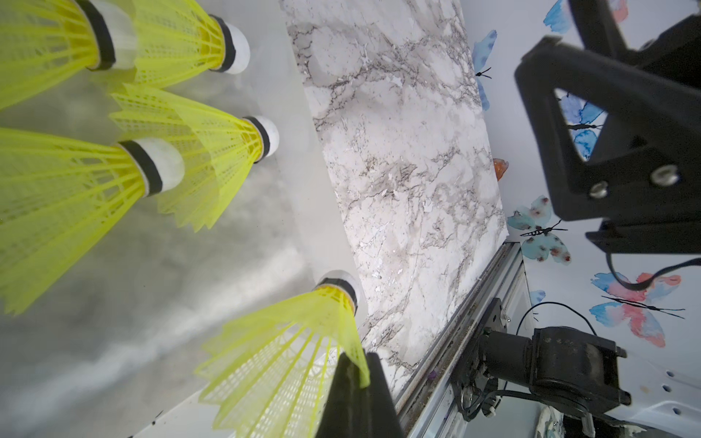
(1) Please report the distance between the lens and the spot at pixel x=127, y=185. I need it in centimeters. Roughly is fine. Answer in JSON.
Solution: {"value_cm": 10}
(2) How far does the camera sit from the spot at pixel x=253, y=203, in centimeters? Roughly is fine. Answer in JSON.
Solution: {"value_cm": 17}
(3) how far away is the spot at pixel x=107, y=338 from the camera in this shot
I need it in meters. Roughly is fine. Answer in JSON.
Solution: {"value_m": 0.12}
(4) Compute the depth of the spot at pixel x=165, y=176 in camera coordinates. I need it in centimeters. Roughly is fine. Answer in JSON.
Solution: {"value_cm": 11}
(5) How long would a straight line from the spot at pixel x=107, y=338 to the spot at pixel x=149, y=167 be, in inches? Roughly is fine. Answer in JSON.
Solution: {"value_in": 3}
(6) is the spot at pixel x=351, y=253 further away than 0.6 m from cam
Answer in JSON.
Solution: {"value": false}
